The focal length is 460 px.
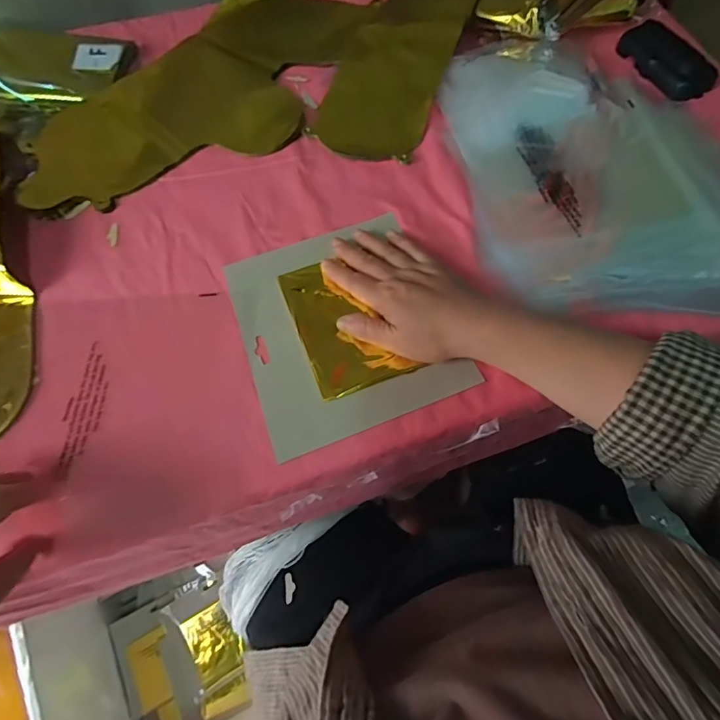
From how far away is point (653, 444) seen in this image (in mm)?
276

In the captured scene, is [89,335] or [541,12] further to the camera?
[541,12]

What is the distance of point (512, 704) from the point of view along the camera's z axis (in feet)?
0.653

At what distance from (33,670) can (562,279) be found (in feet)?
2.931

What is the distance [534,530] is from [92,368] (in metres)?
0.356

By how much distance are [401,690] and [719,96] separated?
59.6 centimetres

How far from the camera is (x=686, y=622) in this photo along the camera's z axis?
19.6 cm

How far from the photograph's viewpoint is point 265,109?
502mm

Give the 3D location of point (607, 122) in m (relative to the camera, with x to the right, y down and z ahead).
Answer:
(0.246, -0.235, 0.426)

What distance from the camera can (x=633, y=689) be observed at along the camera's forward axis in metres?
0.183

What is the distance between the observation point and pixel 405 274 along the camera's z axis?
14.73 inches

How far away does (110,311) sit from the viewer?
1.369 feet

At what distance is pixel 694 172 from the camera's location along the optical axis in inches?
15.61

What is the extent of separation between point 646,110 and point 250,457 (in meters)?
0.492

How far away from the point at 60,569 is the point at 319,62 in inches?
21.11

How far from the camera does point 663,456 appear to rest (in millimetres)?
278

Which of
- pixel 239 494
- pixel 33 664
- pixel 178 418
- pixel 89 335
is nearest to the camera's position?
pixel 239 494

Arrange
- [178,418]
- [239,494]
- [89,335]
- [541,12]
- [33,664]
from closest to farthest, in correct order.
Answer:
[239,494] < [178,418] < [89,335] < [541,12] < [33,664]

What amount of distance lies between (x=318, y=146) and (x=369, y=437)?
0.312m

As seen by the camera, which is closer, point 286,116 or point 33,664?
point 286,116

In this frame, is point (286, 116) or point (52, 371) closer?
point (52, 371)

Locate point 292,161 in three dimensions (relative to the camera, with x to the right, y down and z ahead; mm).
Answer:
(-66, -203, 472)

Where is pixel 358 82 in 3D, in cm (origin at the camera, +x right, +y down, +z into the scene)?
(0.1, -30.7, 50.1)
